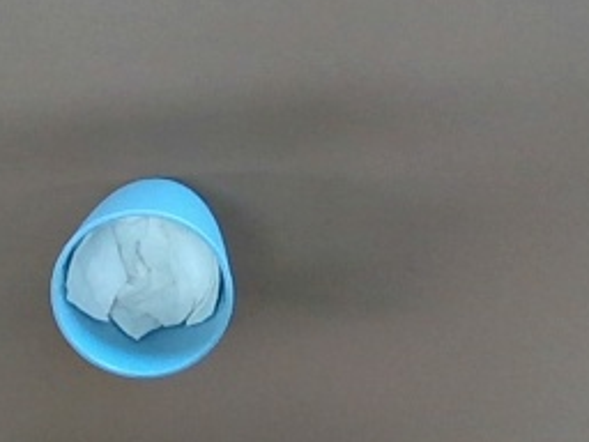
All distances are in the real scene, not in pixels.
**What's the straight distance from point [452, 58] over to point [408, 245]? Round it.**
about 10cm

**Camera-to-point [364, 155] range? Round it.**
about 48cm

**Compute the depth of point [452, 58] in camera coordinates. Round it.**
about 47cm

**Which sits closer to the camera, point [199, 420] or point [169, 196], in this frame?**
point [169, 196]

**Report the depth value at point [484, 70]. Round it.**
about 47cm

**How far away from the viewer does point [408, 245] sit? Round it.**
about 50cm

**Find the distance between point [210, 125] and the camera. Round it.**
about 47cm

